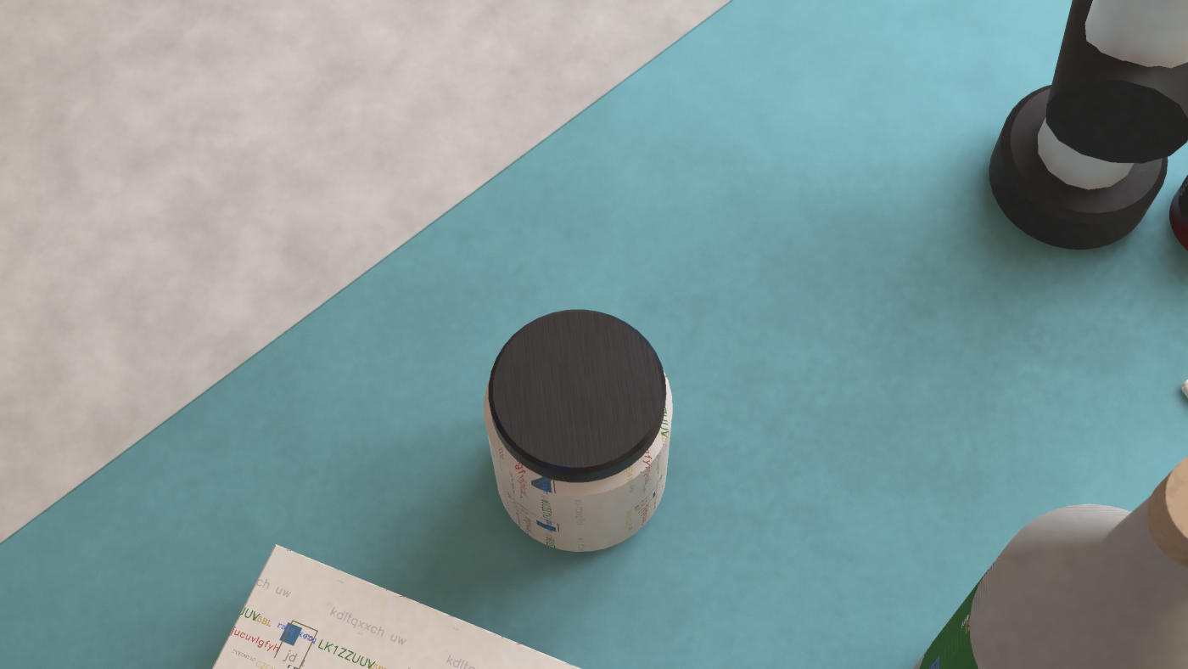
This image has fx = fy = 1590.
Input: How much extra depth does pixel <1033, 118> have over the jar near <579, 429>?
Output: 144 mm
Input: What depth would a depth sensor at the camera report for pixel <714, 535>?
Output: 747 mm
Input: Is the distance from the camera to pixel <1127, 507> greater than the distance to pixel <106, 398>?
Output: no
Input: Is pixel <348, 603> nearer to the point the photo was taken from than pixel <658, 332>?
Output: yes
Input: Depth of pixel <559, 326> from the viewer?
Output: 676 mm
